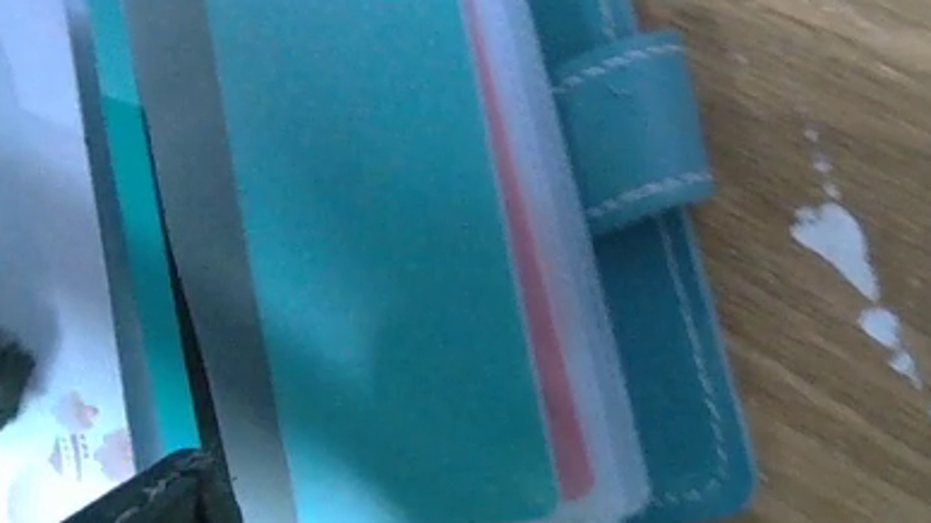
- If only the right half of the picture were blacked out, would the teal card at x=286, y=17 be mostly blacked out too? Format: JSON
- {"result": "no"}
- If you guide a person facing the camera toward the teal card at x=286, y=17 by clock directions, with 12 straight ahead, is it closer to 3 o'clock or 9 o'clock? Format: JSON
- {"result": "3 o'clock"}
